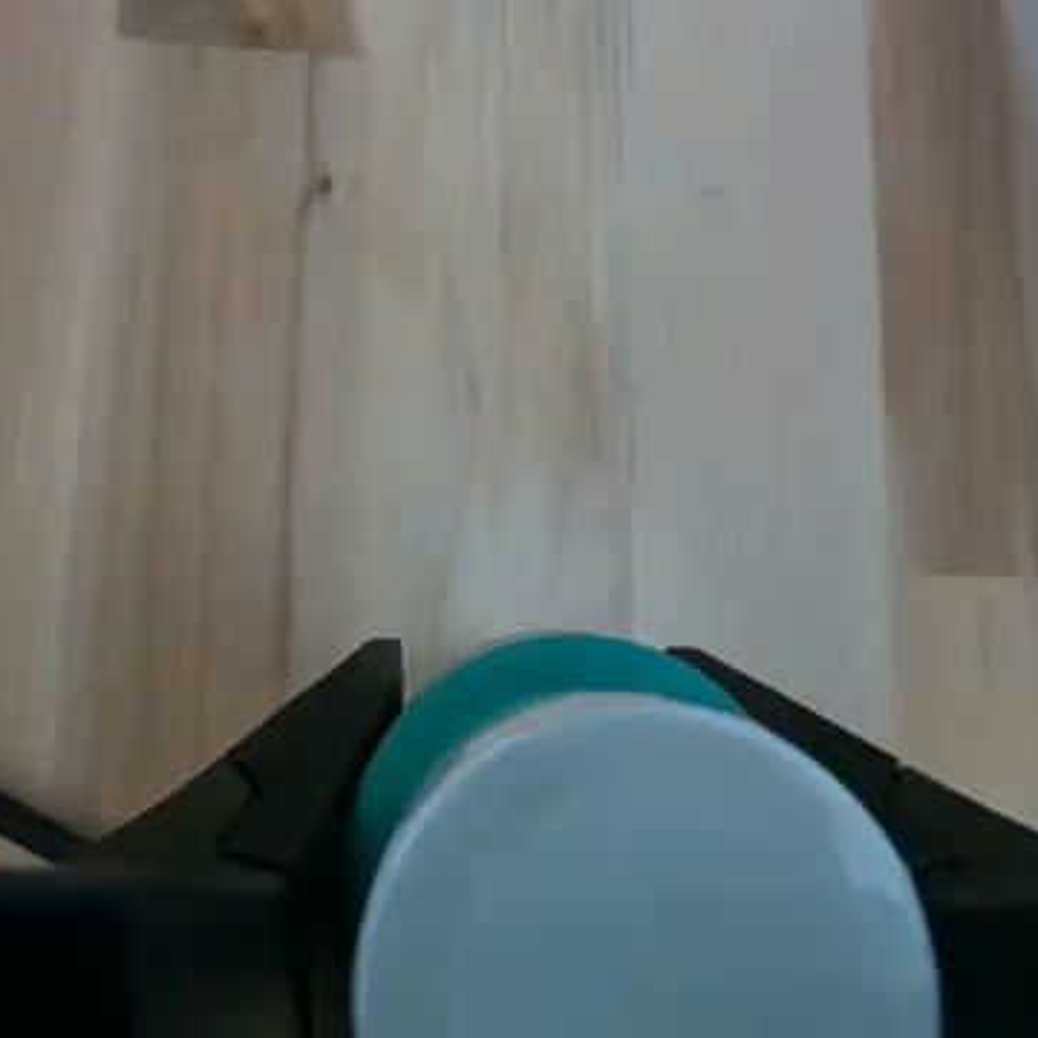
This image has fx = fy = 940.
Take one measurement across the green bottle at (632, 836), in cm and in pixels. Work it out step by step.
Physical size ≈ 3.8 cm
Edges: (350, 836), (886, 836)
Size in the image = 886 − 350 = 536 px
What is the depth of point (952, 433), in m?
0.157
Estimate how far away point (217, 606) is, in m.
0.142
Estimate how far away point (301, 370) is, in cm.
14.8
